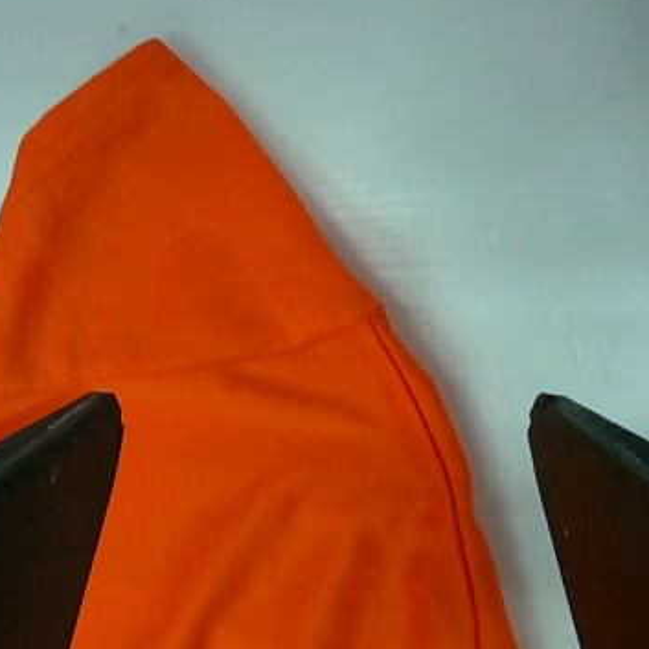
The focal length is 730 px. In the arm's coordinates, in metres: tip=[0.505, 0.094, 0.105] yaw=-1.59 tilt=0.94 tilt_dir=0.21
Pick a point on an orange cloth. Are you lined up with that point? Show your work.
Orange cloth: pixel (293, 594)
Where the gripper would land if lowered straight down: (405, 385)
Gap right in the picture ≈ -0.043 m
Gap up in the picture ≈ -0.074 m
Picture right, in the arm's axes = (cos(yaw), sin(yaw)) = (cos(-1.59), sin(-1.59)) = (-0.019, -1.000)
Picture up, in the arm's axes = (-sin(yaw), cos(yaw)) = (1.000, -0.019)
Move = gap right × picture right + gap up × picture up = -0.043 × (-0.019, -1.000) + (-0.074) × (1.000, -0.019) = (-0.073, 0.044) m
Target = tip + move = (0.505, 0.094) + (-0.073, 0.044) = (0.432, 0.138) m
Length of the move = √((-0.073)² + 0.044²) = 0.085 m
Lined up (within 0.02 m)? 0.085 ≥ 0.02, so no
